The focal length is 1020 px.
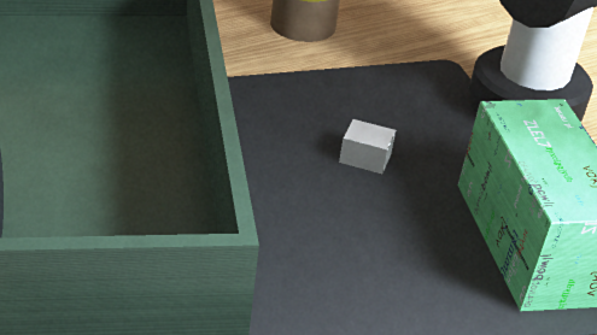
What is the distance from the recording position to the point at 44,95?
0.798 meters

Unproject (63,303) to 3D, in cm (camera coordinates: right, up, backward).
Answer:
(-13.7, -7.9, -58.1)

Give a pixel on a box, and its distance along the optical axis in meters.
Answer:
(549,205), 0.634 meters

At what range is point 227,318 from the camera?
2.002 ft

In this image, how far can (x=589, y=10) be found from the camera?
787 mm

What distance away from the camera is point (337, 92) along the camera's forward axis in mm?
851

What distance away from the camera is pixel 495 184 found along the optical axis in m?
0.700

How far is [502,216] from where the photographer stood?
0.689 meters

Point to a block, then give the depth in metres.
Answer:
(367, 146), 0.757 metres

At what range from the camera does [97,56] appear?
853 mm

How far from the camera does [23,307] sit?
1.899 ft

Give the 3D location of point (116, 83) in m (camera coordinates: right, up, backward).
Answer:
(-0.148, 0.069, -0.822)
